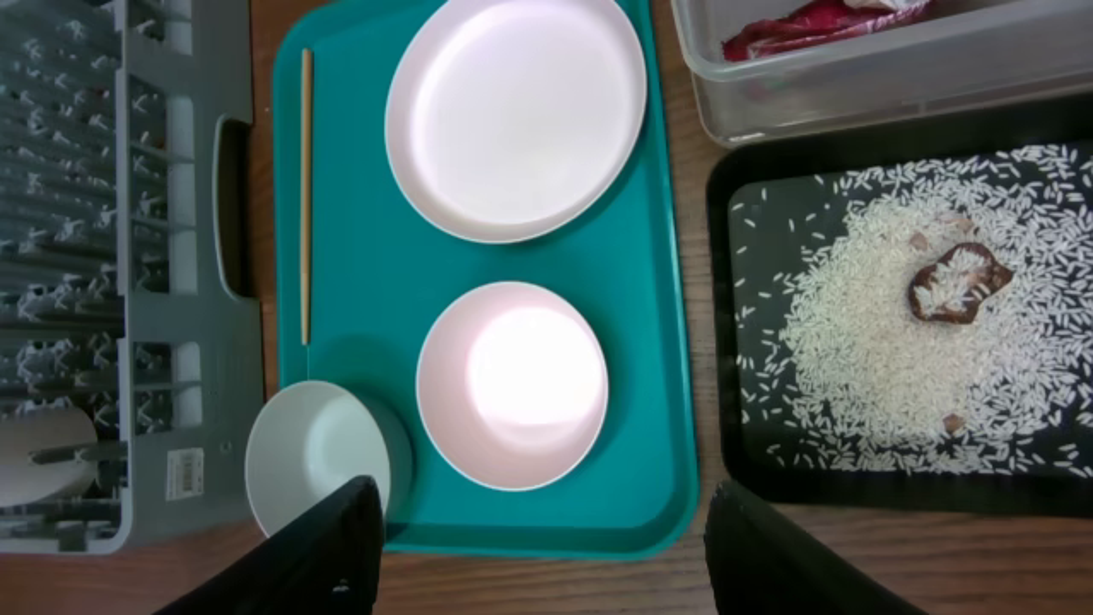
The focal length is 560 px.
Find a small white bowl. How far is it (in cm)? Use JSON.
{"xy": [509, 361], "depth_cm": 35.7}
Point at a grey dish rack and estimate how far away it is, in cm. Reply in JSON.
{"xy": [130, 332], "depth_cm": 35.8}
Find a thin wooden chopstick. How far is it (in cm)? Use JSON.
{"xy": [304, 70], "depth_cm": 44.9}
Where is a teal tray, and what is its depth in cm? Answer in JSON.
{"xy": [393, 270], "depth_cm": 41.0}
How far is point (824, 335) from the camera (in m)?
0.308
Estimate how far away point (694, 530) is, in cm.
32.6
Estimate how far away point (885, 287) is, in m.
0.299
